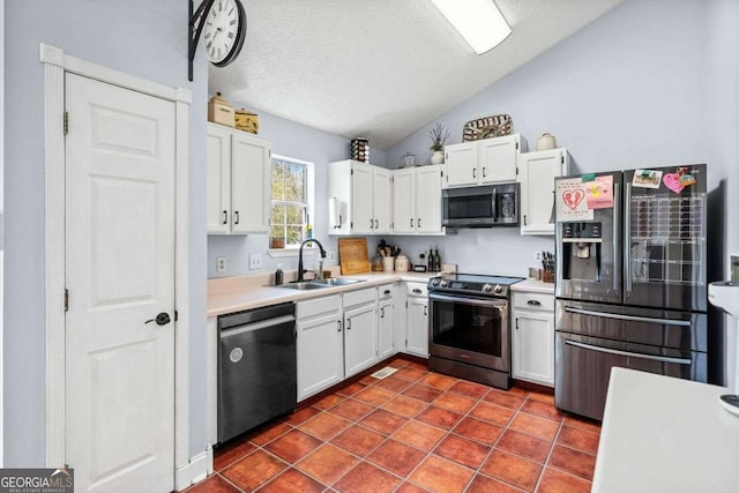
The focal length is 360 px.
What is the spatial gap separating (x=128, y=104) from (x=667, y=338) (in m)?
3.45

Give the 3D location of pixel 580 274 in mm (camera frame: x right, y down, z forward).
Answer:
(1593, 209, 2744)

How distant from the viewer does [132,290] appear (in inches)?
68.9

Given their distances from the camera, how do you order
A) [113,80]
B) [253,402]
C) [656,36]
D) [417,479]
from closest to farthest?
[113,80] → [417,479] → [253,402] → [656,36]

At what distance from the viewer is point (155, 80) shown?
1.80m

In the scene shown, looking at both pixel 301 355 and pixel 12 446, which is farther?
pixel 301 355

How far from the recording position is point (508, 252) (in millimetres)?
3889

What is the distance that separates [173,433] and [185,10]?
222cm

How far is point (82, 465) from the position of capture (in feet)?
5.26

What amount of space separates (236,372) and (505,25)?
3358mm

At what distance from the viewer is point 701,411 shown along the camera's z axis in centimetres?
102

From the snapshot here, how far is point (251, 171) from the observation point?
2.77 metres

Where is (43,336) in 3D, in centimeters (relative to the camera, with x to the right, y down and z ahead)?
(-133, 37, 148)

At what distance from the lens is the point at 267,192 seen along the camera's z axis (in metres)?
2.89

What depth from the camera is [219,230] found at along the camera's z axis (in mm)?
2568

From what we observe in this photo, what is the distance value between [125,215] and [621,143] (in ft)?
12.8

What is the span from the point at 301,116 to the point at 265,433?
9.11 ft

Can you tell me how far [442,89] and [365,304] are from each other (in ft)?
7.74

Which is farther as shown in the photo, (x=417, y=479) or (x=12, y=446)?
(x=417, y=479)

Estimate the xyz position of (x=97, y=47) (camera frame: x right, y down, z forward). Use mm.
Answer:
(-1197, -874, 1598)

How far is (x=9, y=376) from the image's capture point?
1.39 m

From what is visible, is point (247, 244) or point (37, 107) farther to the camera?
point (247, 244)

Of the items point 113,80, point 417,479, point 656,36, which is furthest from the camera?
point 656,36
